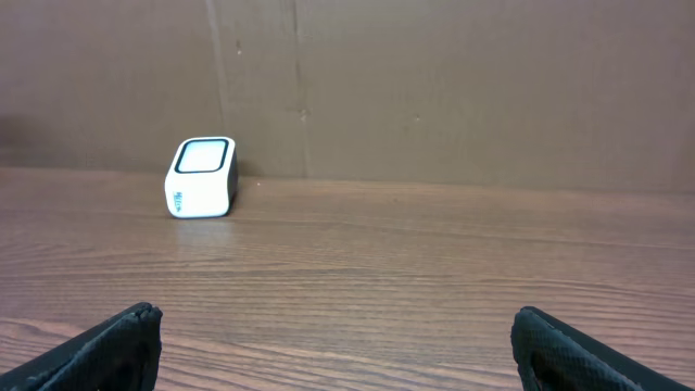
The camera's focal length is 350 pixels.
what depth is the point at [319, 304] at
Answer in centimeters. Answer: 35.9
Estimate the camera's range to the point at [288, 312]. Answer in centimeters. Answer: 35.0
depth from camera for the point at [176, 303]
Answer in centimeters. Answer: 36.2
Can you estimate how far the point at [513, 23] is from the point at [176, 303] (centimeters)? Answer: 57.1
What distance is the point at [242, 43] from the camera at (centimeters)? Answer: 57.4
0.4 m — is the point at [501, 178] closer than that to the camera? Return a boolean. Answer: false
